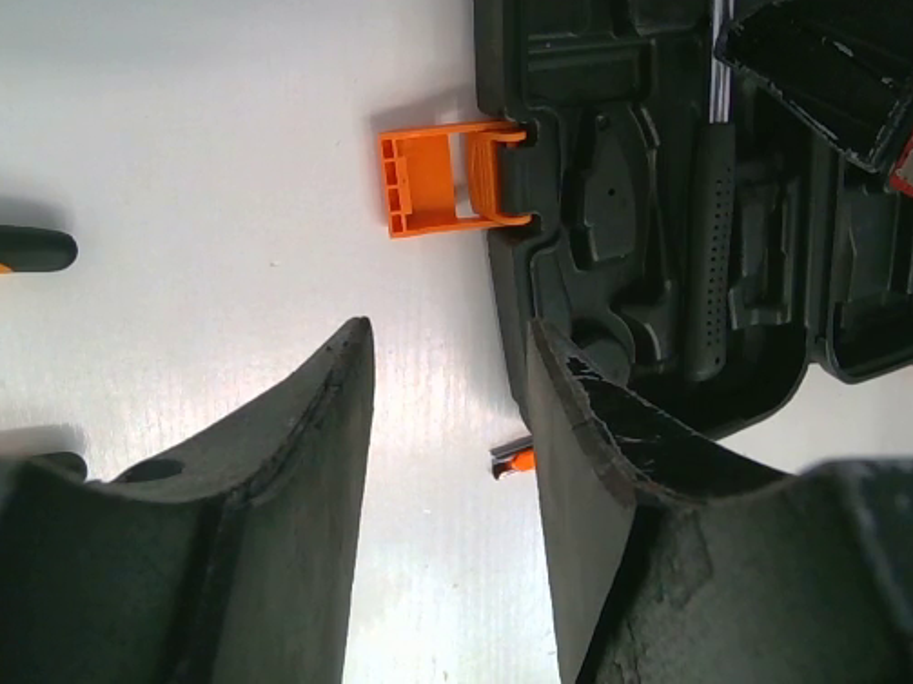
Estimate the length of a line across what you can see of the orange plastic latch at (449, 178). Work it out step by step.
Physical size ~ 4.0 cm
Endpoints: (383, 185), (498, 173)
Size in the image = sqrt((498 - 383)**2 + (185 - 173)**2) = 116 px
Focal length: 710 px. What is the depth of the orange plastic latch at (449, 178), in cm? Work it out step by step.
Depth = focal length * physical size / size in the image = 710 * 4.0 / 116 = 24.5 cm
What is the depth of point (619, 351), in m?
0.282
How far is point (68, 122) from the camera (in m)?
0.200
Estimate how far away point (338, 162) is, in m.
0.237
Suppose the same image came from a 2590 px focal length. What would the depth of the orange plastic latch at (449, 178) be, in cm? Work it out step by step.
Depth = focal length * physical size / size in the image = 2590 * 4.0 / 116 = 89.3 cm
